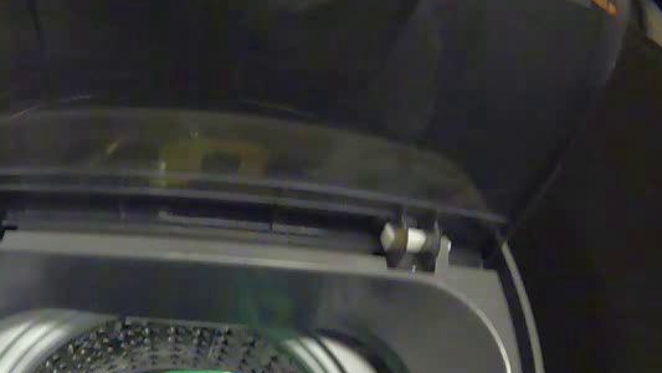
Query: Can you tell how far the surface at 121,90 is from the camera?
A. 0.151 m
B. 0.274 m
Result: A
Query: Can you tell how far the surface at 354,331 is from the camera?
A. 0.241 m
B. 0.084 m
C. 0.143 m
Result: A
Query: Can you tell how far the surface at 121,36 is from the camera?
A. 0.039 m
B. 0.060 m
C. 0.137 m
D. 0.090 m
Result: C
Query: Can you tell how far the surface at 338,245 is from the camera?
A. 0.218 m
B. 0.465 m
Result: A
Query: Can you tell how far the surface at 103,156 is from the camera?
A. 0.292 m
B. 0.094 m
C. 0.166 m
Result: C
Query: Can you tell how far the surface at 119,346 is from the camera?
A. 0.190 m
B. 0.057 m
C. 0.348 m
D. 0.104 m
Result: A
